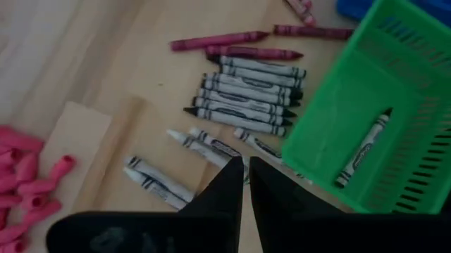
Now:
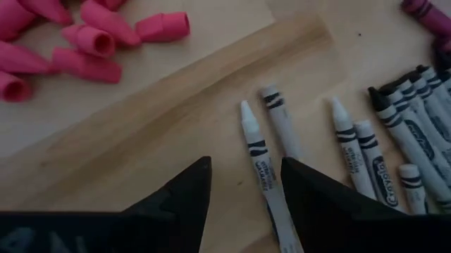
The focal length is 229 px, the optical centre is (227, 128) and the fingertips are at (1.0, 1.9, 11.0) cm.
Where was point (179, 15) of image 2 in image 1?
[61, 161]
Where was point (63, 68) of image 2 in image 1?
[31, 223]
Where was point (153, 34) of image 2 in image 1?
[59, 174]
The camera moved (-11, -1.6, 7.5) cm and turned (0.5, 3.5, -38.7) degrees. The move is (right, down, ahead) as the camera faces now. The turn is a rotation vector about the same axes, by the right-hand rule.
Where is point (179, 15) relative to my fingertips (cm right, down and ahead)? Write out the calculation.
Match in image 1: (61, 161)
Lens distortion: small
Without the rotation = (61, 161) rotated by (-0.5, -3.5, 38.7) degrees = (56, 44)
Disparity in x = 56 - 179 = -123 px
Pixels from centre = 56 - 227 = -171 px
Depth = (focal length * move right - pixels from centre * move ahead) / disparity = (229 * (-11) - (-171) * 7.5) / (-123) = (-2519 - (-1282.5)) / (-123) = -1236.5 / (-123) = 10.1 cm
Right of the camera = (x - centre x) * depth / focal length = (179 - 227) * 10.1 / 229 = -2.1 cm
Down from the camera = (y - centre y) * depth / focal length = (15 - 128) * 10.1 / 229 = -5.0 cm
From the fingertips = (right, down, depth) - fingertips = (-2.1, -5.0, 10.1) - (1.0, 1.9, 11.0) = (-3.1, -6.9, -0.9) cm
Between the fingers? no
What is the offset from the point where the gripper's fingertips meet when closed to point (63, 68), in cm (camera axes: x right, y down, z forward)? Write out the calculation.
Match in image 1: (31, 223)
Lens distortion: small
Without the rotation = (31, 223) rotated by (-0.5, -3.5, 38.7) degrees = (-13, 74)
Disparity in x = -13 - 63 = -76 px
Pixels from centre = -13 - 227 = -240 px
Depth = (focal length * move right - pixels from centre * move ahead) / disparity = (229 * (-11) - (-240) * 7.5) / (-76) = (-2519 - (-1800)) / (-76) = -719 / (-76) = 9.5 cm
Right of the camera = (x - centre x) * depth / focal length = (63 - 227) * 9.5 / 229 = -6.8 cm
Down from the camera = (y - centre y) * depth / focal length = (68 - 128) * 9.5 / 229 = -2.5 cm
From the fingertips = (right, down, depth) - fingertips = (-6.8, -2.5, 9.5) - (1.0, 1.9, 11.0) = (-7.8, -4.4, -1.5) cm
Between the fingers? no
